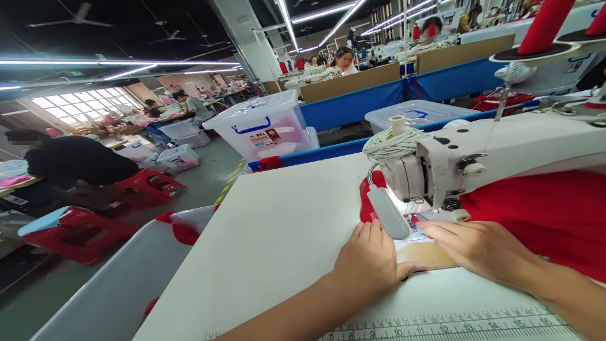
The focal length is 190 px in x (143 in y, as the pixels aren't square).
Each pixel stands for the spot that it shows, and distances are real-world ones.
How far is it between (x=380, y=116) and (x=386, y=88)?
0.538m

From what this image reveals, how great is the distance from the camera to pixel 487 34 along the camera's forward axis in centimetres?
151.5

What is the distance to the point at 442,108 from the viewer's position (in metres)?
0.976

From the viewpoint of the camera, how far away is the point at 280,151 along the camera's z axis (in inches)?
36.53

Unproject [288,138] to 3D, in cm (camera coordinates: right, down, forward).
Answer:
(-6.1, -19.9, 89.2)

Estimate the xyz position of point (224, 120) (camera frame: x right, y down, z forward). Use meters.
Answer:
(-0.309, -0.271, 0.799)

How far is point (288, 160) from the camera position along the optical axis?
781mm

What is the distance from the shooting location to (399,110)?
1.124 meters

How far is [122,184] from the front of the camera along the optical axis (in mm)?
2430

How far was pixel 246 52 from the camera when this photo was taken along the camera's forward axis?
424.0 cm

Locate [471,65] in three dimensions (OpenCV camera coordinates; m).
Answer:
(1.325, -1.108, 1.287)

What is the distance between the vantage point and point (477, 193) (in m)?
0.281

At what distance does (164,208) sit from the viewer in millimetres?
2219
